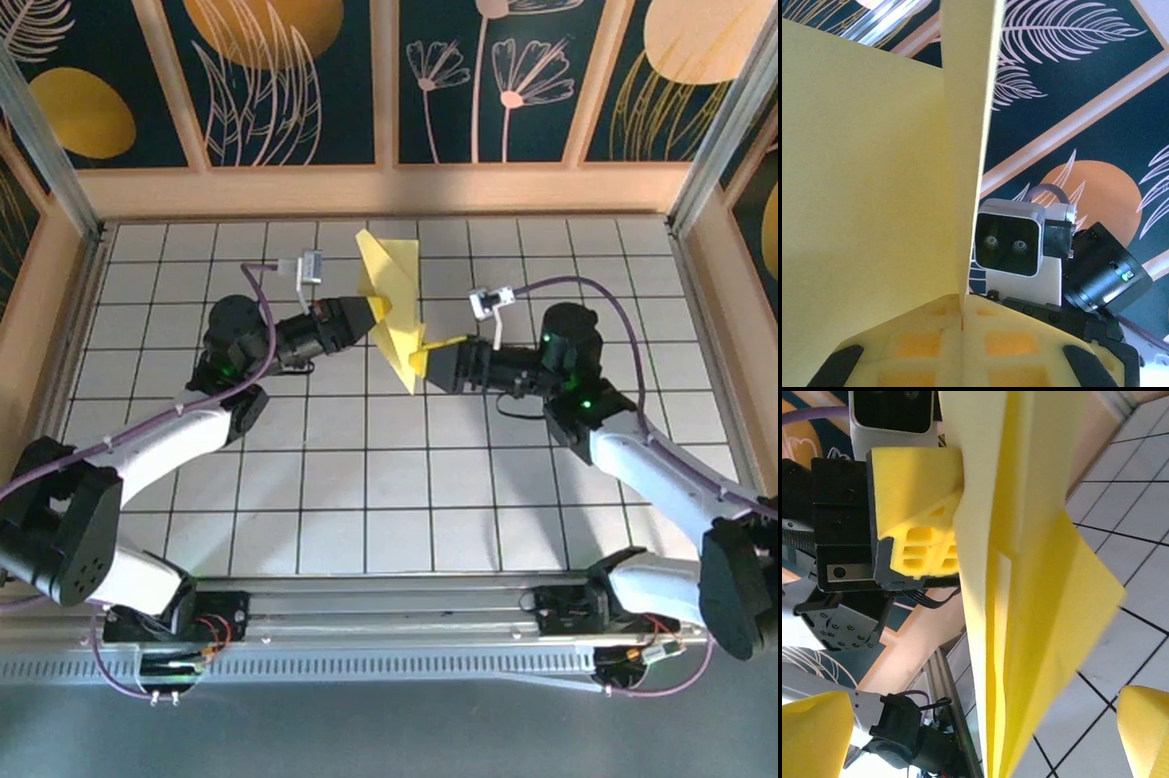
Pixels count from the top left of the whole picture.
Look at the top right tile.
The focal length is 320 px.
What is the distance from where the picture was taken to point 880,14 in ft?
2.22

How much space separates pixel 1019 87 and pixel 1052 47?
0.326ft

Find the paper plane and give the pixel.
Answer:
[834,177]

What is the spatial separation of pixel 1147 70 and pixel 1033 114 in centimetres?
22.6

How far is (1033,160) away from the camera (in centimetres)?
69.1

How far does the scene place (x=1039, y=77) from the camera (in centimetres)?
67.1

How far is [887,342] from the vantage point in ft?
0.21

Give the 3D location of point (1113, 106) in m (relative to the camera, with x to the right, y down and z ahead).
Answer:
(0.275, -0.173, 0.654)

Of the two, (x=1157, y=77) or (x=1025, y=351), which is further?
(x=1157, y=77)

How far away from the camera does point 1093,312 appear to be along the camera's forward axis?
0.27 metres

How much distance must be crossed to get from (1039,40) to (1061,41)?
43 mm

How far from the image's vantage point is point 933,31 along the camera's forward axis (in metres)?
0.71

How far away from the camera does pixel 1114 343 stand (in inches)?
6.92

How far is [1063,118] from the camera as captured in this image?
0.67 metres

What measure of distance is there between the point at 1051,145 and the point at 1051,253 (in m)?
0.51

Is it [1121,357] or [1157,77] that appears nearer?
[1121,357]

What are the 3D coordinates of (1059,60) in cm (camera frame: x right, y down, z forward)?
(17.1, -27.0, 66.1)
